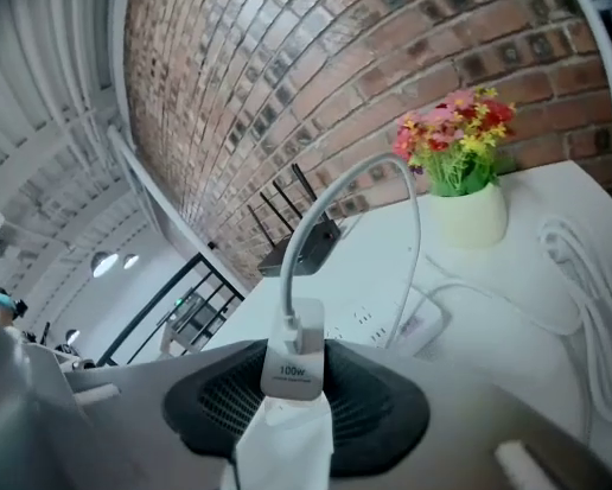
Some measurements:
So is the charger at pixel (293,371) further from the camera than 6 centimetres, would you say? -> Yes
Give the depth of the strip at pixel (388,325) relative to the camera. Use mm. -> 168 millimetres
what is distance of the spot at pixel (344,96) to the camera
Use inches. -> 12.6 inches
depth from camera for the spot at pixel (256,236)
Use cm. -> 98.8 centimetres
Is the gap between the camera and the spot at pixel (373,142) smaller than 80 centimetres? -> Yes
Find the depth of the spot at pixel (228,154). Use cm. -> 65.1 centimetres
